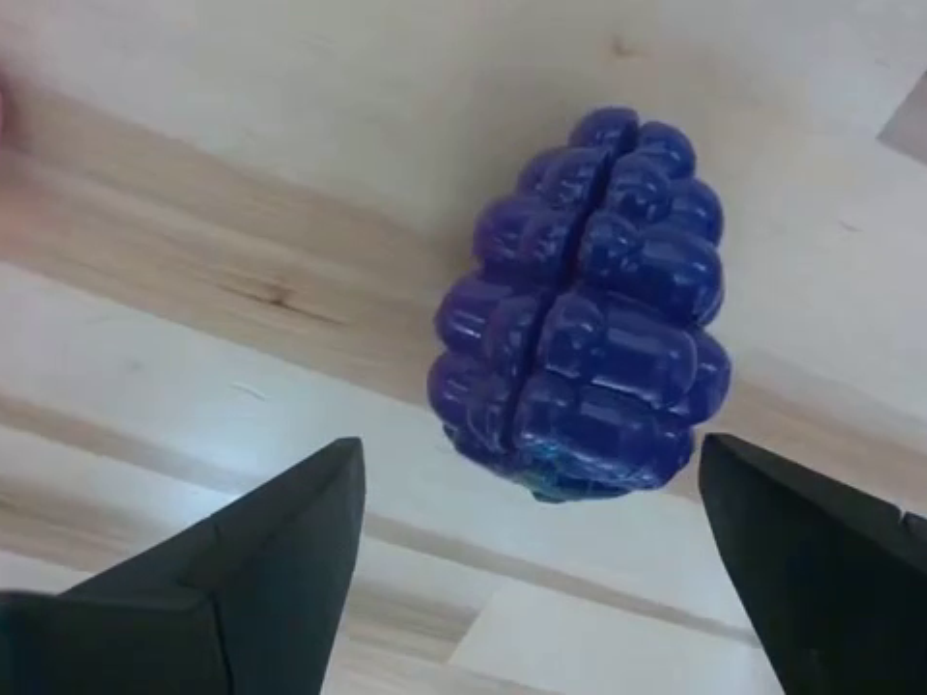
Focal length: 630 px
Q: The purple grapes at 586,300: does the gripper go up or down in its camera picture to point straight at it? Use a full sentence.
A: To aim directly at the purple grapes at 586,300, the end effector must shift, in its own camera frame, up.
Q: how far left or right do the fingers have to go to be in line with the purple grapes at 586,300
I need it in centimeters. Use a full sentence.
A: The lateral move that lines the hand up with the purple grapes at 586,300 is 0.5 cm right.
